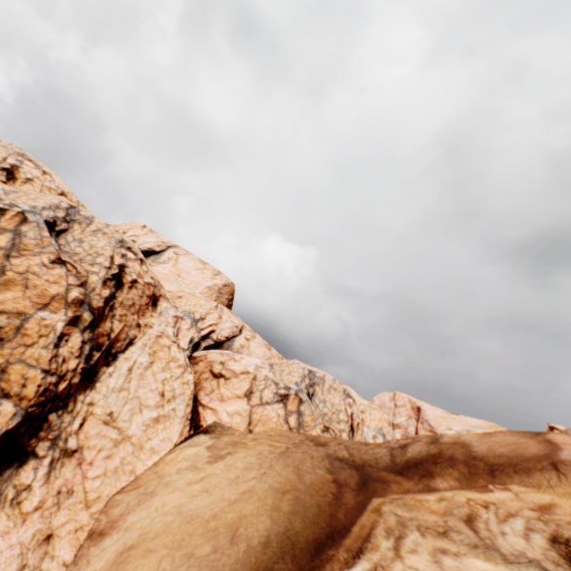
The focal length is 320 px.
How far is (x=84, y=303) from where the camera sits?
22.1 meters

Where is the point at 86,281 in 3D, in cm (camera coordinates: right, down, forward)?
(-1421, -29, 2227)

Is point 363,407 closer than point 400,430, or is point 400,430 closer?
point 400,430

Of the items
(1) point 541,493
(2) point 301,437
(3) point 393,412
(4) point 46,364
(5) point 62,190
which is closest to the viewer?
(1) point 541,493

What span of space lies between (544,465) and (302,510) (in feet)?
14.1

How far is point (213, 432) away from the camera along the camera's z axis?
5152 millimetres

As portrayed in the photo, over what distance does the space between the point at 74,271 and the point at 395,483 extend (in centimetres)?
2375

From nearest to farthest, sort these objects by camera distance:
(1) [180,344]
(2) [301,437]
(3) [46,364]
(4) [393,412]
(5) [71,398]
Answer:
(2) [301,437] < (3) [46,364] < (5) [71,398] < (1) [180,344] < (4) [393,412]

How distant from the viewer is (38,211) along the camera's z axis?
21464 mm

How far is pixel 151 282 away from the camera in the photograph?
94.8 ft

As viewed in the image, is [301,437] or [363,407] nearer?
[301,437]

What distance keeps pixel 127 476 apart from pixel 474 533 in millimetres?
25379

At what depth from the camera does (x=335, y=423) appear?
35.2 metres

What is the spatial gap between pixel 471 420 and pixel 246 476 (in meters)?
50.1

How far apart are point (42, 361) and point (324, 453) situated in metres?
20.5

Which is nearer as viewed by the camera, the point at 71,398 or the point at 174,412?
the point at 71,398

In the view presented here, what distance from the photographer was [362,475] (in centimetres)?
508

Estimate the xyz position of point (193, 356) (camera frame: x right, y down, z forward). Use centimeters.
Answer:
(-965, 738, 3321)

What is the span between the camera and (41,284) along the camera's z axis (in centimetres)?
2005

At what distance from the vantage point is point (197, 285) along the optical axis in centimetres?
6545

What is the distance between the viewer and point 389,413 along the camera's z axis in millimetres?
49698

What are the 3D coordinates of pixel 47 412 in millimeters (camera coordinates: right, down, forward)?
(-14917, 7902, 19670)

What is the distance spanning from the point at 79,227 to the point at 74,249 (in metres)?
1.97
